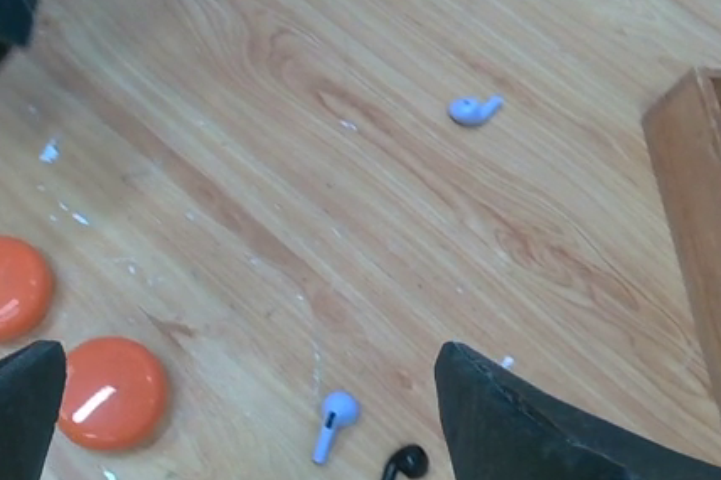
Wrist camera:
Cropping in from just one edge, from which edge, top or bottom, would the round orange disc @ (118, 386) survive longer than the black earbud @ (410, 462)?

bottom

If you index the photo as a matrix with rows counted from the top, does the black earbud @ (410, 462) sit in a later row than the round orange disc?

yes

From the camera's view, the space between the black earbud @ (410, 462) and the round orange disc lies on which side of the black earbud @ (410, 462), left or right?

left

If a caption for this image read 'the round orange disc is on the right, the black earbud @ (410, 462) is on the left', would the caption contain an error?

yes

